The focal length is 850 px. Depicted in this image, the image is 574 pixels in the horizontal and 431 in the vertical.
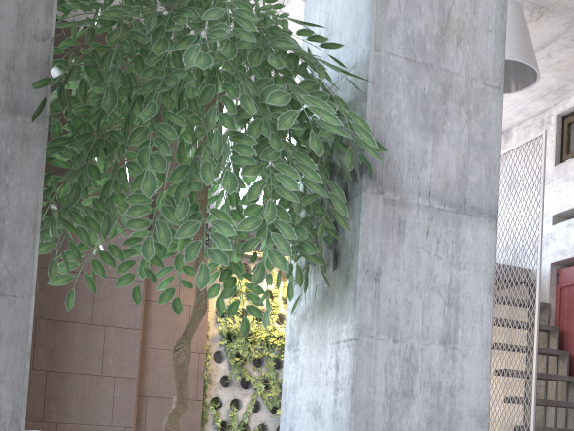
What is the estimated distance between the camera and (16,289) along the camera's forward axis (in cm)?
182

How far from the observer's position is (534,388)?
25.8 feet

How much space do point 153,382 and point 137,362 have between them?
1.00 ft

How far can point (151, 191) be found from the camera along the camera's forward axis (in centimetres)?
186

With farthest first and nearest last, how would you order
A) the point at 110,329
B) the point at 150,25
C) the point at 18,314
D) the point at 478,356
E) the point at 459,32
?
the point at 110,329 → the point at 459,32 → the point at 478,356 → the point at 150,25 → the point at 18,314

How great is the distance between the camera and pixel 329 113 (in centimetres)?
198

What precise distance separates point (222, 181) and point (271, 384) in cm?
782

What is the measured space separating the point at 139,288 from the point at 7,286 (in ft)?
2.11

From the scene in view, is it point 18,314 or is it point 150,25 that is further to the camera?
point 150,25

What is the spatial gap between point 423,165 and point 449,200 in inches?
4.4

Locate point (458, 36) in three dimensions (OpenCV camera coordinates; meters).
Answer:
(0.46, -0.47, 2.38)

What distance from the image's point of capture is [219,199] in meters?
2.68

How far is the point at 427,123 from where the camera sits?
7.49 feet

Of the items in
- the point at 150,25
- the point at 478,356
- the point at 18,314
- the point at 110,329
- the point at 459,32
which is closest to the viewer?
the point at 18,314

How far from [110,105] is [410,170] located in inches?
30.5

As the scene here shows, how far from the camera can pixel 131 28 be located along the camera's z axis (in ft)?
7.00

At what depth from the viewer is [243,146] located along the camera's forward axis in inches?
76.7

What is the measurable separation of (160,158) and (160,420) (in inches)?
293

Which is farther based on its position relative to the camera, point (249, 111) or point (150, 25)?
point (150, 25)

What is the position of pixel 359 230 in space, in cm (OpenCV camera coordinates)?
(18, 4, 215)

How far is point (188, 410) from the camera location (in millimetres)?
8968

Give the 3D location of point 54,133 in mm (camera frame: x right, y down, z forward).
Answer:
(-541, -181, 2155)

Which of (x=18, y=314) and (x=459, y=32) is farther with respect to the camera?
(x=459, y=32)
